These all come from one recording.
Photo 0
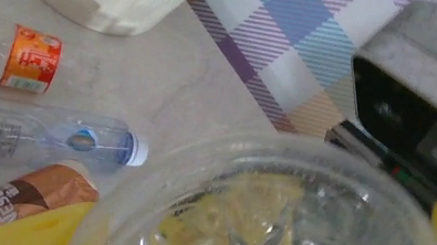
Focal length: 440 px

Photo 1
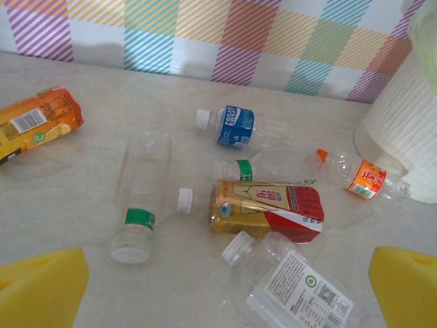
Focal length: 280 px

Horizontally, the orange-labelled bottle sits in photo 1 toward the right.
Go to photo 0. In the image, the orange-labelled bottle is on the left.
